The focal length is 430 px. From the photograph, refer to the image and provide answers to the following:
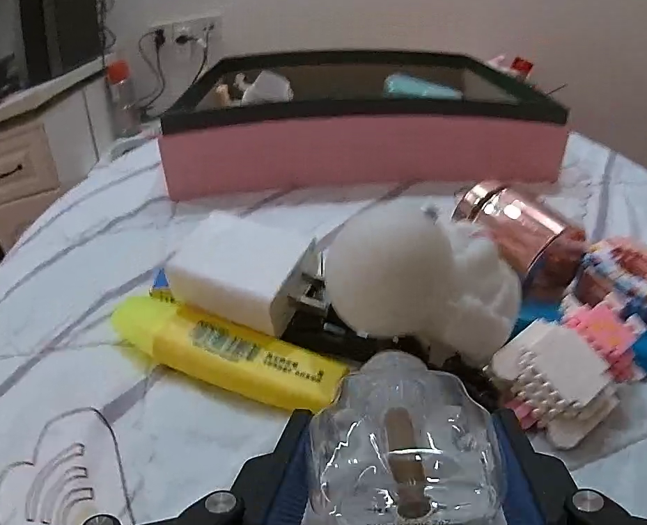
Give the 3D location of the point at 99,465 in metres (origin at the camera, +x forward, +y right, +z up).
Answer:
(0.122, -0.080, -0.066)

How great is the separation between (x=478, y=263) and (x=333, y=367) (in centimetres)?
6.1

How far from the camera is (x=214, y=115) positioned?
25.2 centimetres

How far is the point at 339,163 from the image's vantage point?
0.898 feet

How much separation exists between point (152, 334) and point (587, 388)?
0.513 ft

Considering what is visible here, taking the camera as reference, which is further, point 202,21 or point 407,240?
point 202,21

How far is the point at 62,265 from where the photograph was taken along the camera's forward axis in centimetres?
22.1

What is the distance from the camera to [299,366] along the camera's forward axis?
144 mm

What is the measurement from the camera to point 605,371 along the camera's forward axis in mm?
115

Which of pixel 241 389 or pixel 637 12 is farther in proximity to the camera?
pixel 637 12

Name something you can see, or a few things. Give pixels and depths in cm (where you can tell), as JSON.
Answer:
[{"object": "rose-gold can", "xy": [521, 233], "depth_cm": 16.9}, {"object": "white box", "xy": [239, 272], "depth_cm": 15.5}, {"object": "white plush", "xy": [409, 282], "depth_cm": 13.3}, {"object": "clear glass bottle", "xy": [409, 477]}, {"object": "yellow tube", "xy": [242, 355], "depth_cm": 14.7}]

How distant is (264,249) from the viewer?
0.537ft

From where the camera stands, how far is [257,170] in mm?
273

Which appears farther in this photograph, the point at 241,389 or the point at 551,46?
the point at 551,46

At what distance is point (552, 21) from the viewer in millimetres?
1204

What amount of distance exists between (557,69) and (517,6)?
29.5cm

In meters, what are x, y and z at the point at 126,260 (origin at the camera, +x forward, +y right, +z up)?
(0.220, -0.109, 0.004)

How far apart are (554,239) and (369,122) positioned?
0.463 feet
